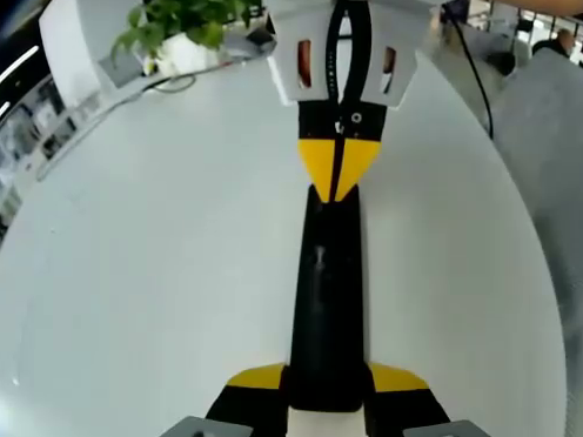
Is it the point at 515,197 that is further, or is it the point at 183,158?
the point at 183,158

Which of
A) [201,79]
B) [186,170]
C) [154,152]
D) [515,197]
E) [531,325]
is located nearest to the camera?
[531,325]

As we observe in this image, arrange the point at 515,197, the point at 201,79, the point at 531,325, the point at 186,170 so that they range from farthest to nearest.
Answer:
the point at 201,79, the point at 186,170, the point at 515,197, the point at 531,325

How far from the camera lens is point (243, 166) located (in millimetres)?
239

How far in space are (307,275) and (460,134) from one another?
0.808 ft

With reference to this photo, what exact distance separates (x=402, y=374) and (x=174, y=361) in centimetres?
13.9

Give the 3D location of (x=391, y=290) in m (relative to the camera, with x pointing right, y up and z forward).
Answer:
(0.061, -0.044, 0.141)

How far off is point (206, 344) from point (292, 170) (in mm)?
157

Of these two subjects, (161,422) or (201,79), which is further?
(201,79)

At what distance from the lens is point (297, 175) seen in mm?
217

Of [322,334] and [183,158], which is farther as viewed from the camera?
[183,158]

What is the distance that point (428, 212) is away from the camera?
172mm

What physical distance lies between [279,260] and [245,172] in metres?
0.10

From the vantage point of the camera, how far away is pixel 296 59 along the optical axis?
4.24 inches

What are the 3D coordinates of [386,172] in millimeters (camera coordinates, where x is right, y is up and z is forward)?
(81, 42, 205)

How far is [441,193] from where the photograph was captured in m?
0.18

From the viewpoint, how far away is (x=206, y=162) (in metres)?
0.26

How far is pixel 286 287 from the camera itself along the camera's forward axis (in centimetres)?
15.5

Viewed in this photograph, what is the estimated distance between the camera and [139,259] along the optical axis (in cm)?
19.1

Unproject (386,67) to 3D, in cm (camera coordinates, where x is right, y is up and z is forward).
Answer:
(4.8, 8.5, 11.3)

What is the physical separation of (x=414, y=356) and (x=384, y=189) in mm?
130

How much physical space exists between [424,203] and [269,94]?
0.928 ft

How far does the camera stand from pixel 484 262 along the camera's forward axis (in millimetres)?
137
